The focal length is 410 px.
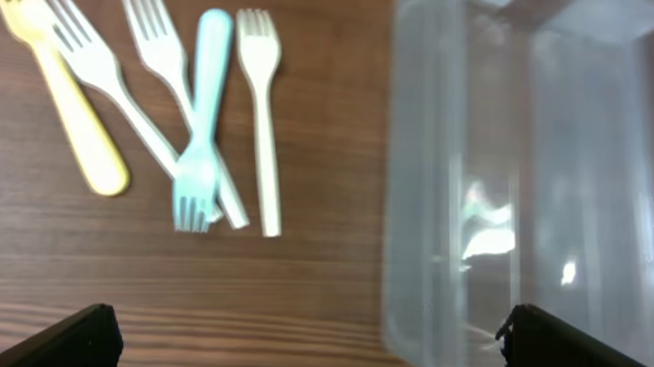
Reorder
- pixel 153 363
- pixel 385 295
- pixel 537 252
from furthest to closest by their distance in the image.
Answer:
pixel 537 252
pixel 385 295
pixel 153 363

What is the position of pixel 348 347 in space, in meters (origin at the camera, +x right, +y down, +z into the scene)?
(0.014, 0.108, 0.273)

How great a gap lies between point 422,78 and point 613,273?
231 millimetres

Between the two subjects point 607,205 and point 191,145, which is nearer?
point 191,145

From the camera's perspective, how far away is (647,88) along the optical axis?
0.41m

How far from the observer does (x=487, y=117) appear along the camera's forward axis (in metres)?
0.34

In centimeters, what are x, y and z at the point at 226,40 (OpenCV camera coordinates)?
(-7.1, -10.1, 28.6)

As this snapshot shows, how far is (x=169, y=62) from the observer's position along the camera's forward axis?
27.4cm

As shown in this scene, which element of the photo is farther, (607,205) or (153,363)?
(607,205)

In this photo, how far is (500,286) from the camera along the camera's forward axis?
0.32 m

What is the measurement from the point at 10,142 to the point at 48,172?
0.03 m

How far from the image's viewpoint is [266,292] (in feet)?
0.87

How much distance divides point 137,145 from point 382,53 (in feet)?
0.64

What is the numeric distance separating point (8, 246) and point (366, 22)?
0.948 feet

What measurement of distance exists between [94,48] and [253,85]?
0.10 metres

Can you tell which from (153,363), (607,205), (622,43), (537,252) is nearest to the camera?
(153,363)

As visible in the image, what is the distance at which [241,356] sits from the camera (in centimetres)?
25.4

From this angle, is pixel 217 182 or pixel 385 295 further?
pixel 385 295

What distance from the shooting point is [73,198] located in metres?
0.24

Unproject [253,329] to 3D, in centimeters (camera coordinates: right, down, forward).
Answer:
(-4.6, 9.2, 25.9)

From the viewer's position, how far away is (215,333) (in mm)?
252

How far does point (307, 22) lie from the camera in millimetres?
315

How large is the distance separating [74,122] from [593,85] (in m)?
0.43
